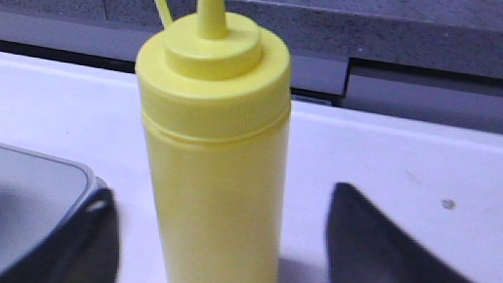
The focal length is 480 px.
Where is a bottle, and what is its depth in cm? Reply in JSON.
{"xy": [213, 74], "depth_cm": 16.9}
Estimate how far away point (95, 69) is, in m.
0.488
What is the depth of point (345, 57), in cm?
41.8
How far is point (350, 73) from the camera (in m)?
0.426
